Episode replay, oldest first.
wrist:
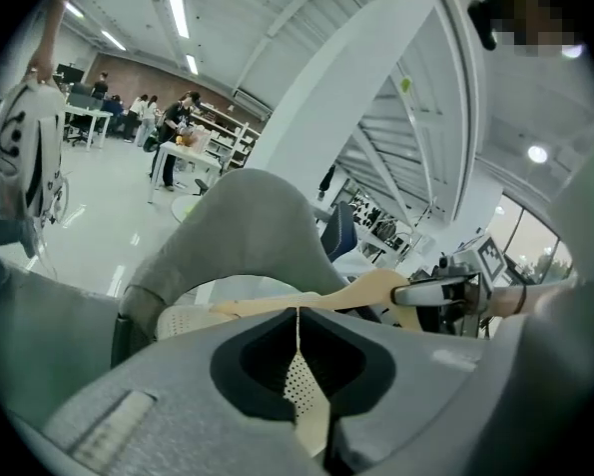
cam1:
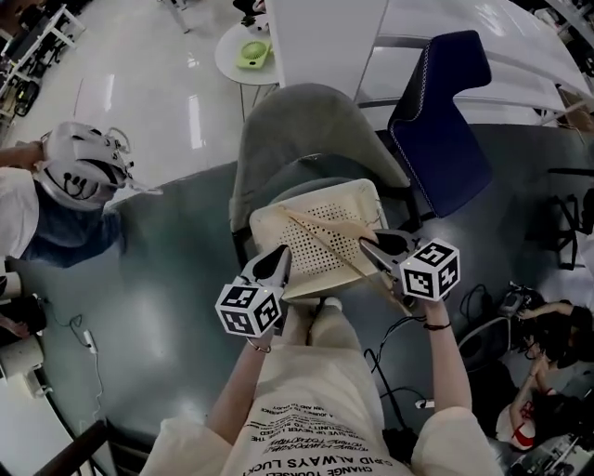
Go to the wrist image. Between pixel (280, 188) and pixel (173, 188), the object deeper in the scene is pixel (173, 188).
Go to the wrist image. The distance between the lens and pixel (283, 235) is 402 mm.
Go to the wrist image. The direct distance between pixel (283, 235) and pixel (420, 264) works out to 4957 mm.
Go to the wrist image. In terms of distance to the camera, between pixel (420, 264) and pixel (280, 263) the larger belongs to pixel (420, 264).
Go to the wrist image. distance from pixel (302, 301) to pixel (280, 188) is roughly 273 mm
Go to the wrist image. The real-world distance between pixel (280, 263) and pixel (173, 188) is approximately 2882 mm.
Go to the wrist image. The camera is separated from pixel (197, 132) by 1545 mm.
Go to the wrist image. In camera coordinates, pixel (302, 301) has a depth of 192 mm.
